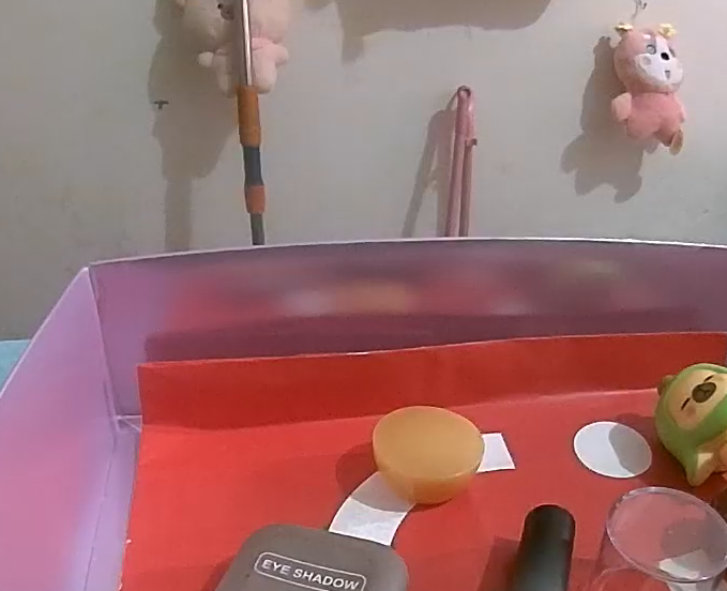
[request] Say which is nearer to the lens: pixel (193,436) or pixel (87,96).
[reply] pixel (193,436)
[request] Give me the range from the camera to pixel (721,398). Measure in cm.
[reply] 20.9 centimetres
[request] Depth of pixel (157,319) from the viewer? Measure in cm.
[reply] 23.4 centimetres
[request] What's the range from the camera to pixel (11,69)? Measure in cm.
[reply] 103.4 centimetres
[request] Work out how far pixel (120,476) is from the camera's viewpoint. Measure in cm.
[reply] 21.4 centimetres
[request] In this picture, how far from the camera is pixel (714,237)? Measure in cm.
[reply] 135.3 centimetres
[request] Distance, pixel (87,96) to pixel (714,237)? Measure in cm.
[reply] 131.7 centimetres
